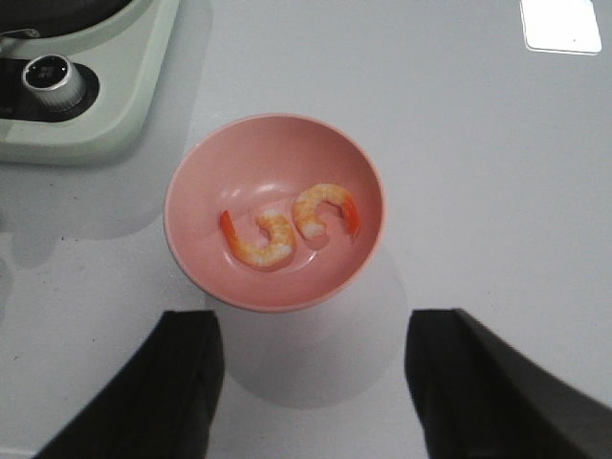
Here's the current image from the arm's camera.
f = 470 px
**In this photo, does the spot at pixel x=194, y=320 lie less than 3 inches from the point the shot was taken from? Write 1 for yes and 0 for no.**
0

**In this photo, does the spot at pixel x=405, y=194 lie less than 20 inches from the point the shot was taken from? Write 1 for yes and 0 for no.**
1

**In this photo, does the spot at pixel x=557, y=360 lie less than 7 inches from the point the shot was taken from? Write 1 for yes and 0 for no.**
0

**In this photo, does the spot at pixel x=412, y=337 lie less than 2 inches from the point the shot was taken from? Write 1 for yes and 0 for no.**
0

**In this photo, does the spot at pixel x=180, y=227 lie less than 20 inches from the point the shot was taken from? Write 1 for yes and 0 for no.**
1

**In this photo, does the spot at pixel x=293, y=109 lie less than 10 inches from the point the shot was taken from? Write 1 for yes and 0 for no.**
0

